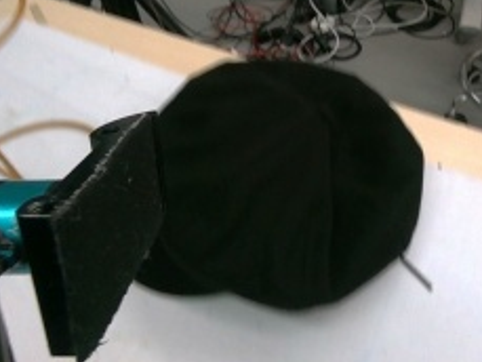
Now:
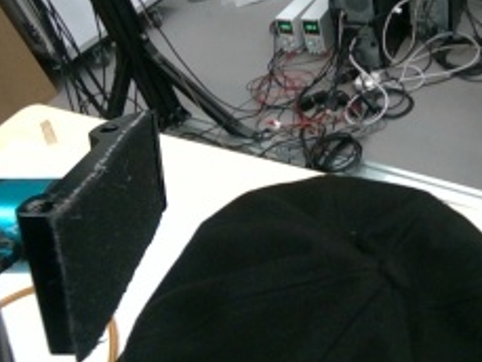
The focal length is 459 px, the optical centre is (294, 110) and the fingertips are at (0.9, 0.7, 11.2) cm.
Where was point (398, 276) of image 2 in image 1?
[328, 112]
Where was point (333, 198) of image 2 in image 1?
[287, 70]
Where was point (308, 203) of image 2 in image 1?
[269, 69]
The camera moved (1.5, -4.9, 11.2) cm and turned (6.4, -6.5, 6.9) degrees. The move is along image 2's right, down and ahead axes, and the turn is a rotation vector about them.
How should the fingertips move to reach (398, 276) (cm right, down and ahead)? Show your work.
Match in image 1: (328, 112)
Lens distortion: small
Corrected for the turn = (328, 112) rotated by (-6.4, 6.5, -6.9) degrees = (384, 156)
Disparity in y = 156 - 276 = -120 px
Pixels from centre = 156 - 110 = 46 px
Depth = (focal length * move down - pixels from centre * move ahead) / disparity = (459 * (-4.9) - 46 * 11.2) / (-120) = (-2249.1 - 515.2) / (-120) = -2764.3 / (-120) = 23.0 cm
Right of the camera = (x - centre x) * depth / focal length = (398 - 294) * 23.0 / 459 = 5.2 cm
Down from the camera = (y - centre y) * depth / focal length = (276 - 110) * 23.0 / 459 = 8.3 cm
From the fingertips = (right, down, depth) - fingertips = (5.2, 8.3, 23.0) - (0.9, 0.7, 11.2) = (4.3, 7.6, 11.8) cm
Would closing now pinch that exact spot? no
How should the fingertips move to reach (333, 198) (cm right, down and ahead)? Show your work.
Match in image 1: (287, 70)
Lens distortion: small
Corrected for the turn = (287, 70) rotated by (-6.4, 6.5, -6.9) degrees = (337, 119)
Disparity in y = 119 - 198 = -79 px
Pixels from centre = 119 - 110 = 9 px
Depth = (focal length * move down - pixels from centre * move ahead) / disparity = (459 * (-4.9) - 9 * 11.2) / (-79) = (-2249.1 - 100.8) / (-79) = -2349.9 / (-79) = 29.7 cm
Right of the camera = (x - centre x) * depth / focal length = (333 - 294) * 29.7 / 459 = 2.5 cm
Down from the camera = (y - centre y) * depth / focal length = (198 - 110) * 29.7 / 459 = 5.7 cm
From the fingertips = (right, down, depth) - fingertips = (2.5, 5.7, 29.7) - (0.9, 0.7, 11.2) = (1.6, 5.0, 18.5) cm
Would closing now pinch that exact spot? no
